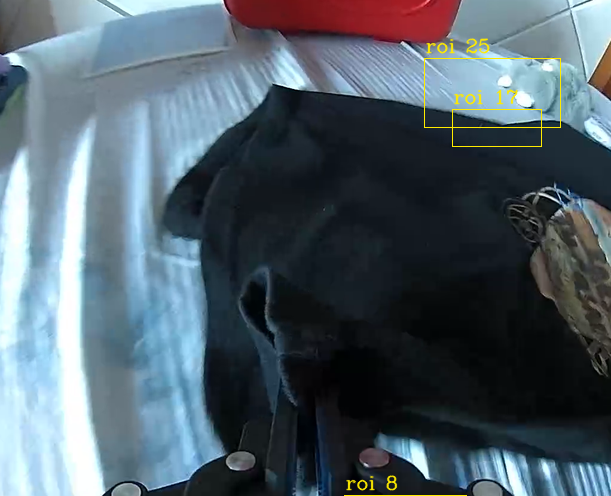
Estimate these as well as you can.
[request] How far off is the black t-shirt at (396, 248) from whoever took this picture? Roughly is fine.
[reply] 17 centimetres
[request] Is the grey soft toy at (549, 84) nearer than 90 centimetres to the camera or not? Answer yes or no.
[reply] Yes
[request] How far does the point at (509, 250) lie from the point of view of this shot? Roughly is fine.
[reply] 18 centimetres
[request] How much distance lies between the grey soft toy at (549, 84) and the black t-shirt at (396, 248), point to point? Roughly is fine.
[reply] 41 centimetres
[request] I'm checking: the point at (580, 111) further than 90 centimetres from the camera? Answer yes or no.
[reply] No
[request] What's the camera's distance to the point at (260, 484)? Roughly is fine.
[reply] 6 centimetres
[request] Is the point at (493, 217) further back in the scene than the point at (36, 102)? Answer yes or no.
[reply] No
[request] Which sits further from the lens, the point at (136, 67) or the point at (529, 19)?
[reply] The point at (529, 19)
